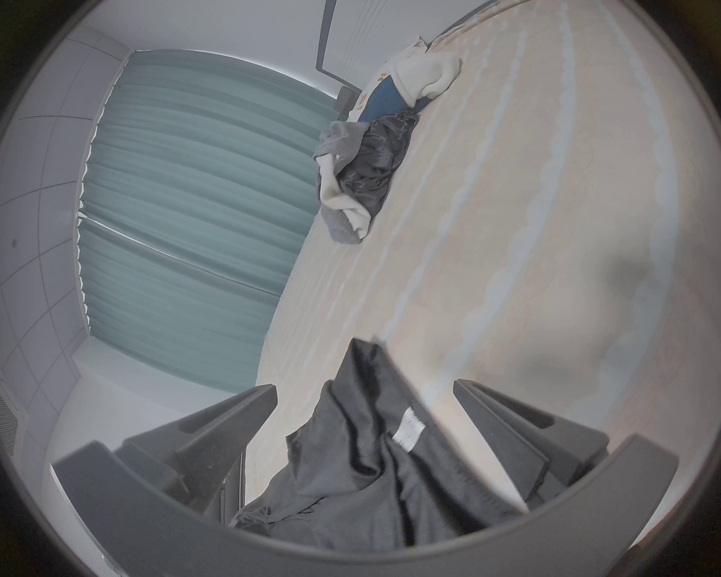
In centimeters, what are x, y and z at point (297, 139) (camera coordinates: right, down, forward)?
(-47.2, -113.2, 121.7)

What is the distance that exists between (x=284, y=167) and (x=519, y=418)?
1.70 metres

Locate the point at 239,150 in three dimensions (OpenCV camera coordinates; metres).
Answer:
(-0.901, -1.039, 1.116)

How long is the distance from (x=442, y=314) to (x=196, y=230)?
1864mm

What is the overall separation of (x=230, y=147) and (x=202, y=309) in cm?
144.7

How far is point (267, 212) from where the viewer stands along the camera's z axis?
1.40 m

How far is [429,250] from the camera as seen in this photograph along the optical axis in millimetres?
172

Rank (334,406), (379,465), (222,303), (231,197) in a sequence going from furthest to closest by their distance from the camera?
(222,303)
(231,197)
(334,406)
(379,465)

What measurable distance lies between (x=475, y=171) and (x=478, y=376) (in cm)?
16.8

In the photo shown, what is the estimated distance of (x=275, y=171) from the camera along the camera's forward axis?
127.7cm

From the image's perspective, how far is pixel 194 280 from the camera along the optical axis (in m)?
1.42

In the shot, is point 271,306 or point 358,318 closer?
point 358,318

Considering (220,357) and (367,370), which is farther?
(220,357)

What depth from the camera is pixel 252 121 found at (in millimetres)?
1045

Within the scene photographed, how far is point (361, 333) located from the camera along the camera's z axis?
0.23 metres

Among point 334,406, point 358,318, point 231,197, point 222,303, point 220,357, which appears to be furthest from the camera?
point 220,357

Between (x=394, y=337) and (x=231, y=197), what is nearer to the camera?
(x=394, y=337)

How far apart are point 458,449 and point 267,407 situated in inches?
4.23

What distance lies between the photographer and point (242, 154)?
1137mm

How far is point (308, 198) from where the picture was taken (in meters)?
1.44

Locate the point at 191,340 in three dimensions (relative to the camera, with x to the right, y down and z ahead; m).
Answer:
(-1.801, 0.553, 1.630)

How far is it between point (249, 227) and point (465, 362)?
1.70 m

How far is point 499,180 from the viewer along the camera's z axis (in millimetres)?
119
